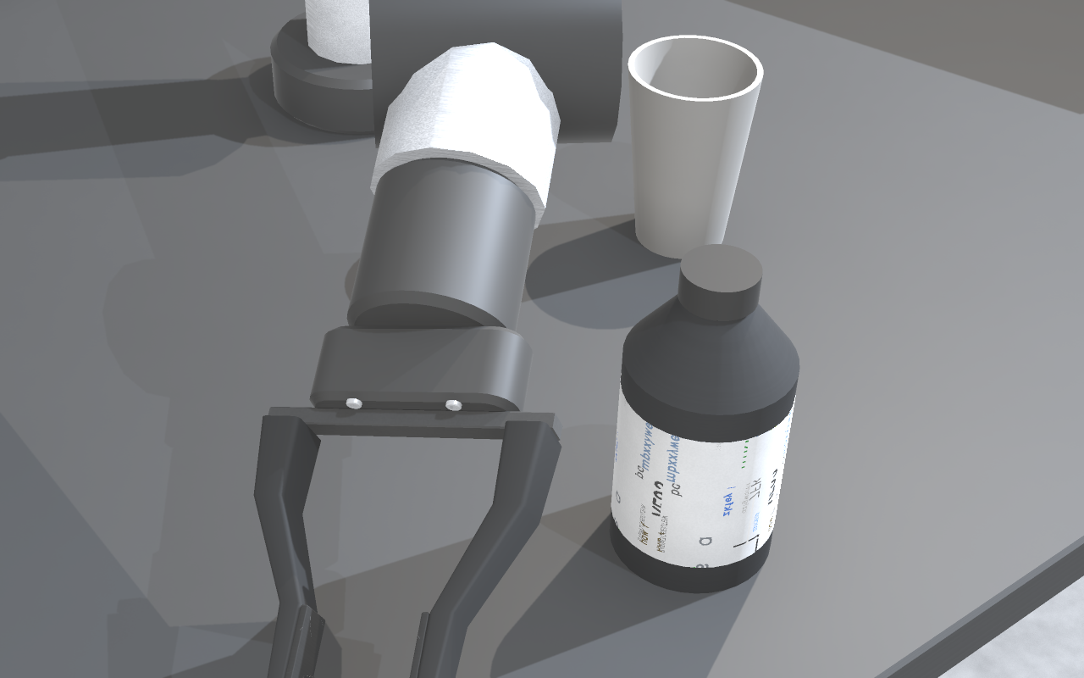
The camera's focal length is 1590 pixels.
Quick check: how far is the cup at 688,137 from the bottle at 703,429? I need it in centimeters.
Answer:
22.3 centimeters
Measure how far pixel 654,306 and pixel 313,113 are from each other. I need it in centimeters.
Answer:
24.4 centimeters
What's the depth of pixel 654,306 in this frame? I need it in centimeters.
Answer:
78.6 centimeters
